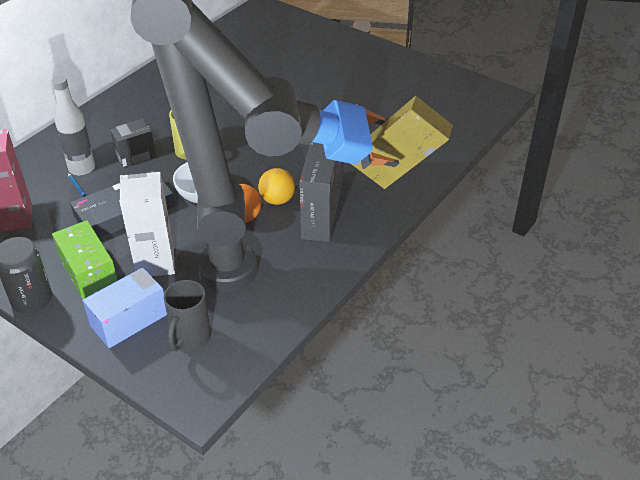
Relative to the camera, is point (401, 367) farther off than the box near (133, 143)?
yes

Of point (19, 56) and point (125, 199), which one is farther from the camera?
point (19, 56)

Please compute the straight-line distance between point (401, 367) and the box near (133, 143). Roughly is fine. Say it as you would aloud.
one hundred sixteen centimetres

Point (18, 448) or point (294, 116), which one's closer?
point (294, 116)

